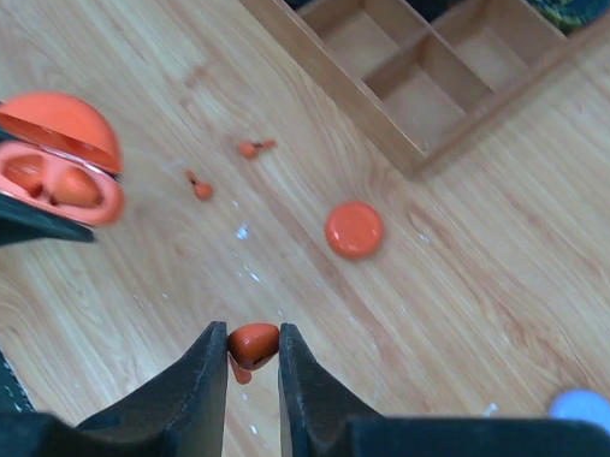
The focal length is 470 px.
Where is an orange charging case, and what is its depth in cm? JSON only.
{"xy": [57, 170], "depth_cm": 16.4}
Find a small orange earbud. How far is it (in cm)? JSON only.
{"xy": [249, 148], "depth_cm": 42.3}
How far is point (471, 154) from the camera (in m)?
0.431
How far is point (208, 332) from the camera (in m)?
0.136
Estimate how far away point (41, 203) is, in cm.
17.1
